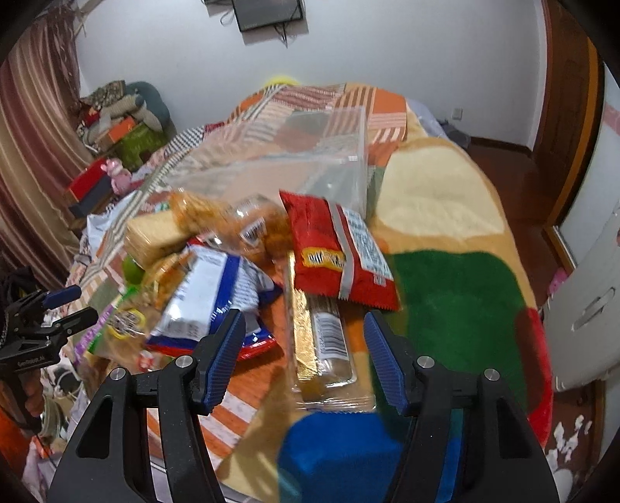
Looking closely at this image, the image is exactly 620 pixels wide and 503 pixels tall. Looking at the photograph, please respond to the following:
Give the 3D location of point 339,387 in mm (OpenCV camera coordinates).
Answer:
(22, 80, 131)

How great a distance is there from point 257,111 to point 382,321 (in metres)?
0.692

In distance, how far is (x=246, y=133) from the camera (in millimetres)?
352

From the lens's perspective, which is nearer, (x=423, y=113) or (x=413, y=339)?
(x=413, y=339)

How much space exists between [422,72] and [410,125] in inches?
46.79

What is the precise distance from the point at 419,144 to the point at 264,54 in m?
1.431

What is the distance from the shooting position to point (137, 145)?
122.3 centimetres

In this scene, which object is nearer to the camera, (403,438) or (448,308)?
(403,438)

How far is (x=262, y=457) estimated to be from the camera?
0.364 feet

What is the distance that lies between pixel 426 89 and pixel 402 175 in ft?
5.110

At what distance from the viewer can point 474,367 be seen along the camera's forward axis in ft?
0.404

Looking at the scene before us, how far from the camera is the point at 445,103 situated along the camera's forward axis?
1226 mm

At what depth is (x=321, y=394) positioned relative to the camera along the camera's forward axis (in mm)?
127

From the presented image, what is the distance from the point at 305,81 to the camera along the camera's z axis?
1261mm

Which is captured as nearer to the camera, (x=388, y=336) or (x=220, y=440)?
(x=388, y=336)

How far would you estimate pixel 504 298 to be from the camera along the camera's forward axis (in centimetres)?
15.0

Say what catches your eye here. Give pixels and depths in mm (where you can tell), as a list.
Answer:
- blue-white packet [217,290]: 150 mm
- red packet [337,252]: 160 mm
- white cabinet [589,309]
- gold-wrapped bar [321,341]: 136 mm

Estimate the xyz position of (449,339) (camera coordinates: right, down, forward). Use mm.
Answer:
(106, 60, 144)
